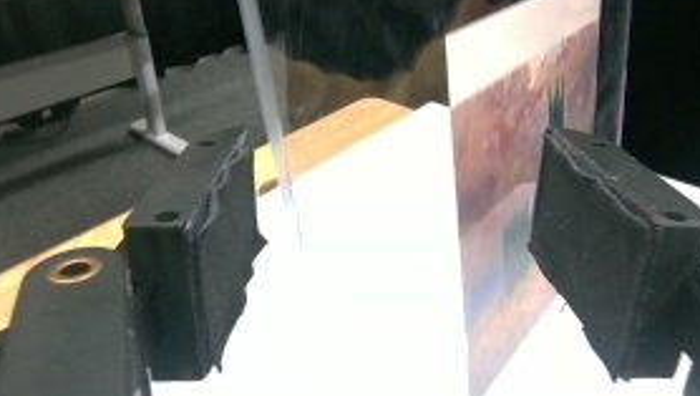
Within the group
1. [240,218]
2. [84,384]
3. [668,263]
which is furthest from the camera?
[240,218]

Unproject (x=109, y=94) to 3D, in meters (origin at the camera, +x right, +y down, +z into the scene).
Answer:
(-1.023, -0.441, 2.343)

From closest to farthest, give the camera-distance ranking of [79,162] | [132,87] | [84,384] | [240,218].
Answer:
[84,384] < [240,218] < [79,162] < [132,87]

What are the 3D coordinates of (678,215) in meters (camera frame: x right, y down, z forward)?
(0.047, 0.003, 0.077)

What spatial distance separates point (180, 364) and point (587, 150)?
7.9 cm

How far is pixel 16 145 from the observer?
6.415 feet

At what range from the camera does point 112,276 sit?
0.072m

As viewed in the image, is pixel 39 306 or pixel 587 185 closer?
pixel 39 306

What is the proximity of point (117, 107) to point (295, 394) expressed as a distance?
7.085ft

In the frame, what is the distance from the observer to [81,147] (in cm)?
195.4

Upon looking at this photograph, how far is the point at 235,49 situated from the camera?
2.715 metres

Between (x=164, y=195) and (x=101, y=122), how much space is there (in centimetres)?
225.4

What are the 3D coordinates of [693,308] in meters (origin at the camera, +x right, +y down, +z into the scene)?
(0.048, 0.015, 0.075)

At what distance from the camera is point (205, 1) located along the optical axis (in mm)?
2453

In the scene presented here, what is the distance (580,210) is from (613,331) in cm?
2.1

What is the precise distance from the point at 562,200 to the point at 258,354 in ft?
0.994

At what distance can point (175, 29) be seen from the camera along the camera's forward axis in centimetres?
238.5

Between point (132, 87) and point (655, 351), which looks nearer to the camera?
point (655, 351)

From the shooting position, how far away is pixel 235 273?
95 millimetres

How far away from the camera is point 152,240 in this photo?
76mm

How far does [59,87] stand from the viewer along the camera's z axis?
1.667 metres

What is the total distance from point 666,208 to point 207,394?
31.8 centimetres
